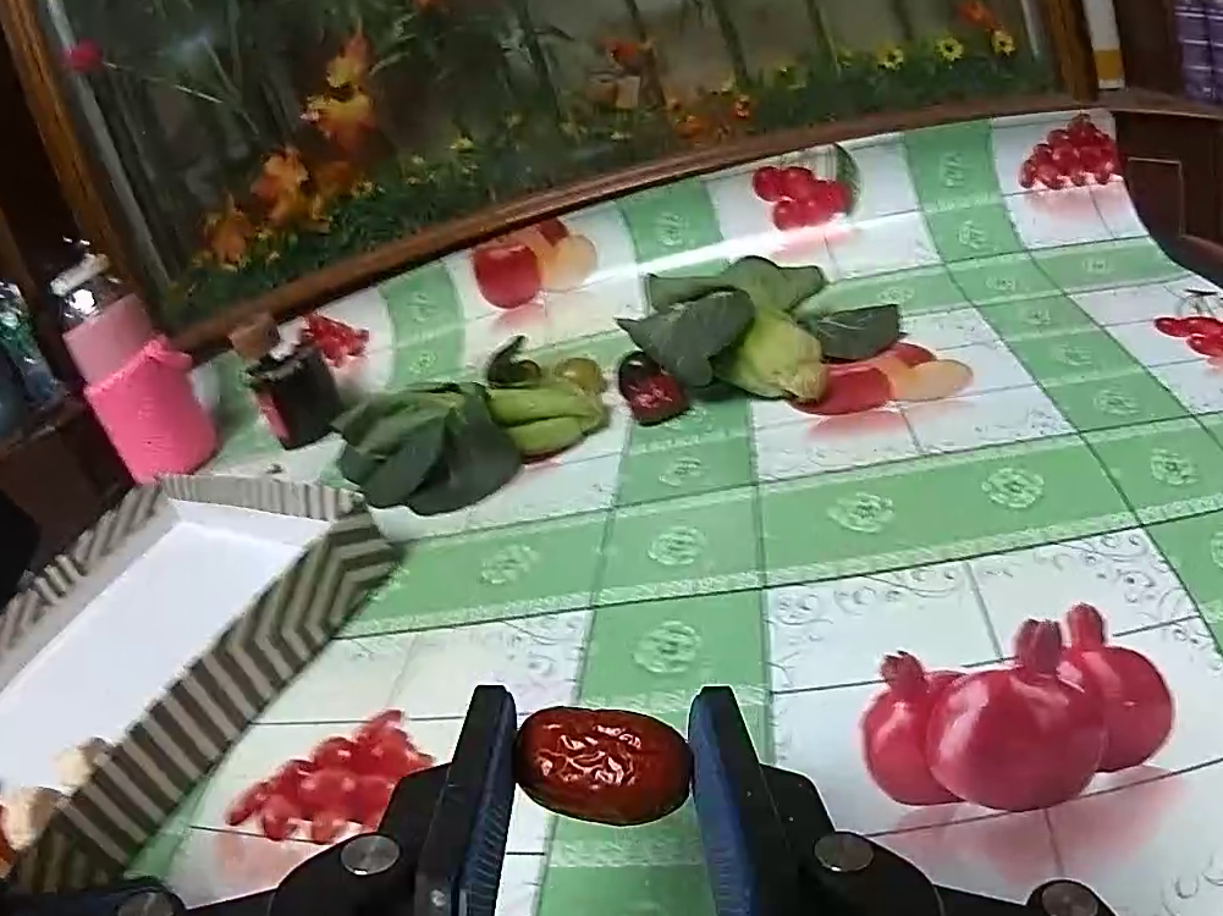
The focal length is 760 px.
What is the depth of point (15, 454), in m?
1.242
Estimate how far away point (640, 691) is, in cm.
22.1
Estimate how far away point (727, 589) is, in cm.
24.8
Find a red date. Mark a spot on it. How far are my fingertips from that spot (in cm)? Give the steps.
Where the fingertips would meet: pixel (594, 728), depth ≈ 12.9 cm
Red date: pixel (602, 766), depth ≈ 10.8 cm
Ahead = object depth - fingertip depth = 10.8 - 12.9 = -2.1 cm
Right of the fingertips ≈ 0.1 cm
Down from the fingertips ≈ 0.0 cm
Distance = √(ahead² + right² + down²) = √((-2.1)² + 0.1² + 0.0²) = 2.1 cm
